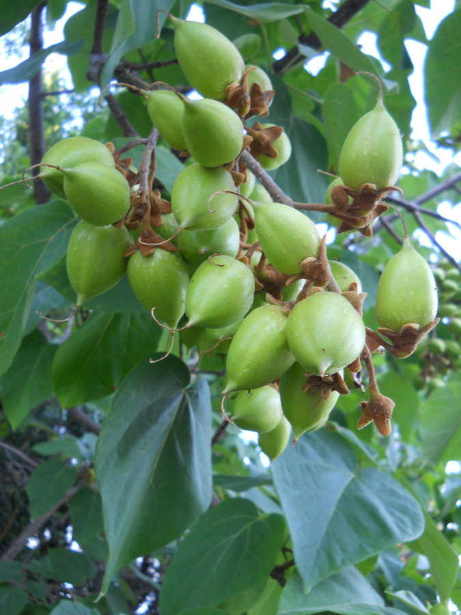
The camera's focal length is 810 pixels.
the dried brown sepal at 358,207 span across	3 cm
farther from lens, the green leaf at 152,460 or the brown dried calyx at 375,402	the green leaf
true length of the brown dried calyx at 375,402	3 cm
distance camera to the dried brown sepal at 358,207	33 cm
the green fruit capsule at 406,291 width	2 cm
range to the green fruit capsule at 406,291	30 cm
